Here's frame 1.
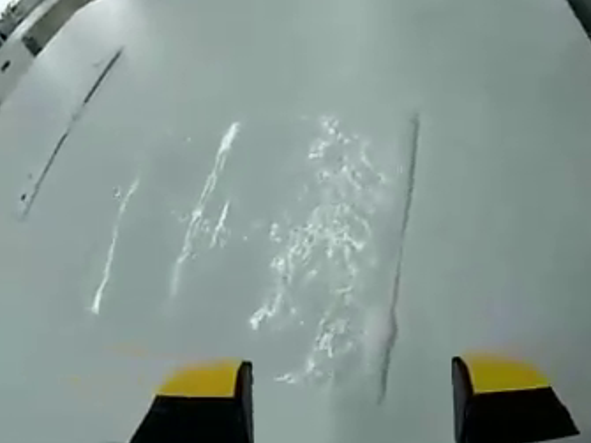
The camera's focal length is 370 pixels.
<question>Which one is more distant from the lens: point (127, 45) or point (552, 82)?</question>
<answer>Point (127, 45)</answer>
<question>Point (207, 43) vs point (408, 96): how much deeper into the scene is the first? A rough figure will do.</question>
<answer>Around 14 cm</answer>
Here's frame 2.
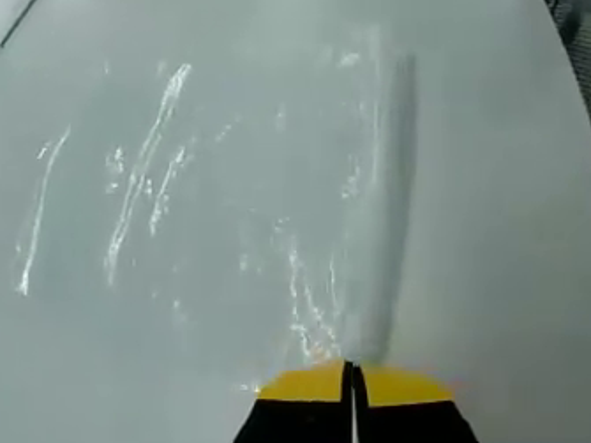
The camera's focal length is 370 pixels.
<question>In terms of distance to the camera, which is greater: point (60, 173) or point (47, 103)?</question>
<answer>Point (47, 103)</answer>
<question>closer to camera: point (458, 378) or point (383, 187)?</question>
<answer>Point (458, 378)</answer>
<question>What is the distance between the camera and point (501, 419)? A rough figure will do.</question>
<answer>Around 12 cm</answer>
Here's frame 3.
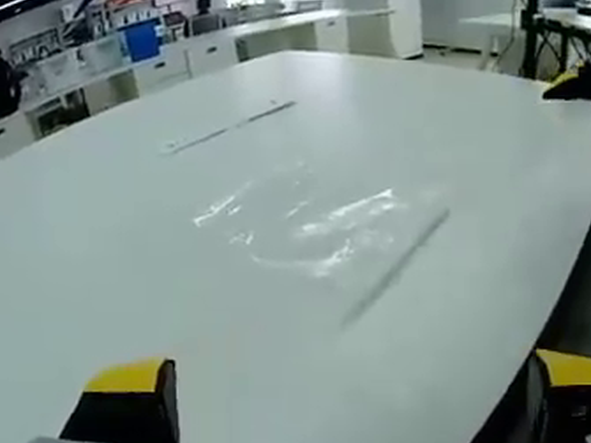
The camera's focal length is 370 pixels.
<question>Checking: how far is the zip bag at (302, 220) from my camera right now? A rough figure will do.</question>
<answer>Around 38 cm</answer>
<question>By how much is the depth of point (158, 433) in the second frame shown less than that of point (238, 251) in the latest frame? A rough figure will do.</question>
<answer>21 cm</answer>
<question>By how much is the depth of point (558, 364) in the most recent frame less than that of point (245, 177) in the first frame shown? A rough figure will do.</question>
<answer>17 cm</answer>
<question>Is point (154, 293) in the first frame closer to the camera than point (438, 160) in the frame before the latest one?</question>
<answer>No</answer>
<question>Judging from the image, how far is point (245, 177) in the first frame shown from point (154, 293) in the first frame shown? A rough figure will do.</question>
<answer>Around 10 cm</answer>
